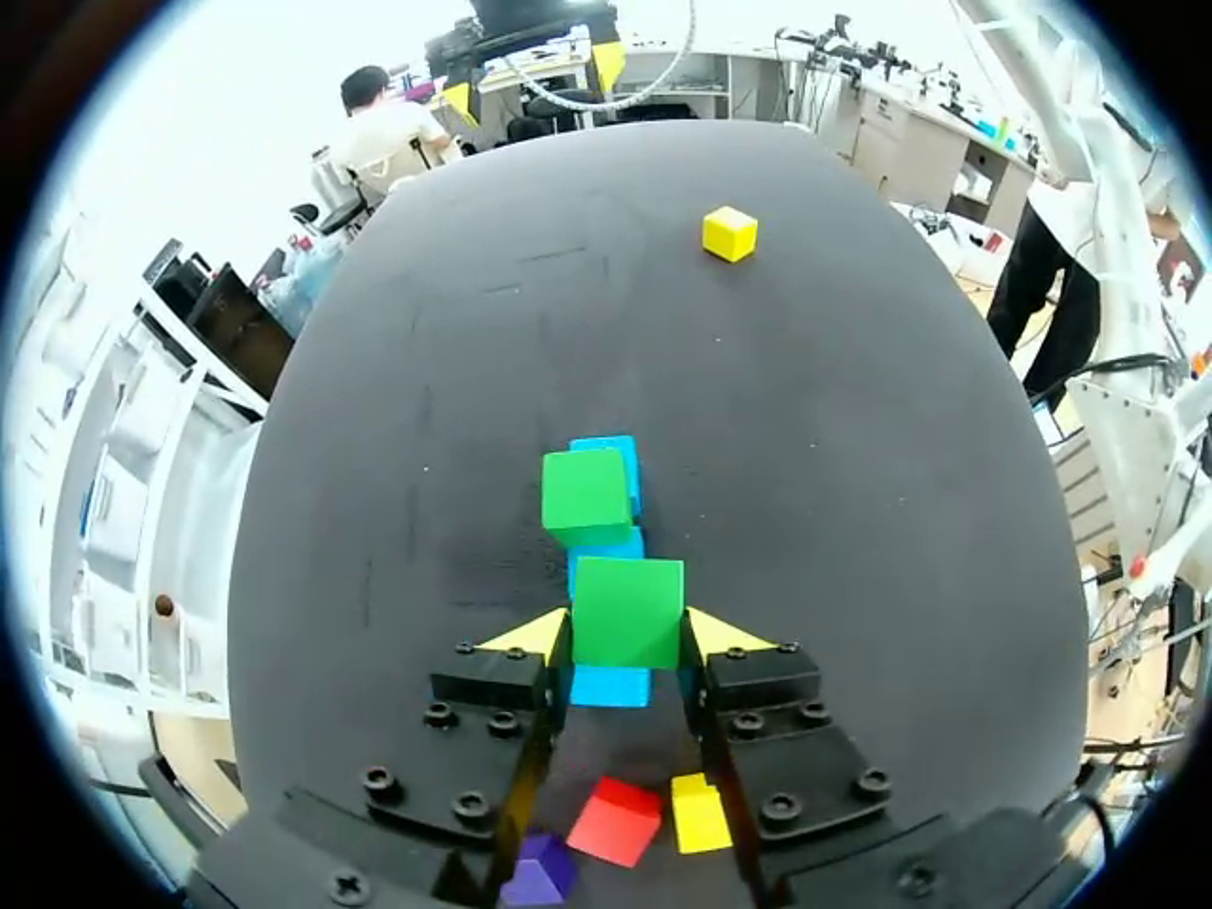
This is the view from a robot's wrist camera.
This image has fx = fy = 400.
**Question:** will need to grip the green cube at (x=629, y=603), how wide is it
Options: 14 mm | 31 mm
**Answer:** 31 mm

